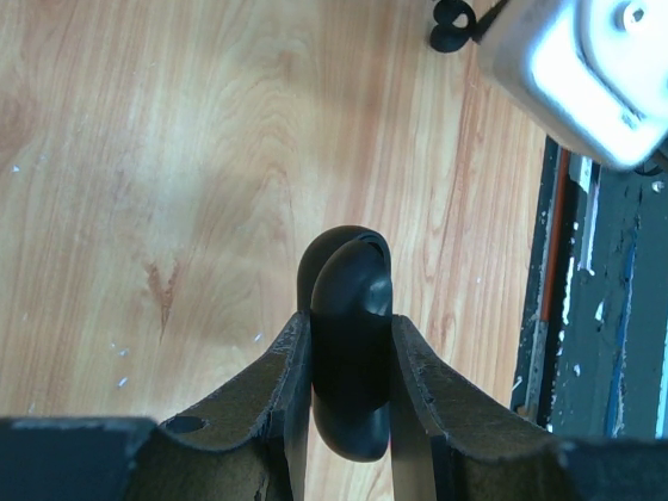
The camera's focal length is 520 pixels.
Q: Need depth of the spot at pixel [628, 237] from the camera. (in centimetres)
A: approx. 34.9 cm
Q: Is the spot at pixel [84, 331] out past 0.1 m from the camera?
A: yes
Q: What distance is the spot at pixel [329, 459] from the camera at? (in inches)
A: approx. 9.2 in
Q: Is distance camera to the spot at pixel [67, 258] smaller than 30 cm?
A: yes
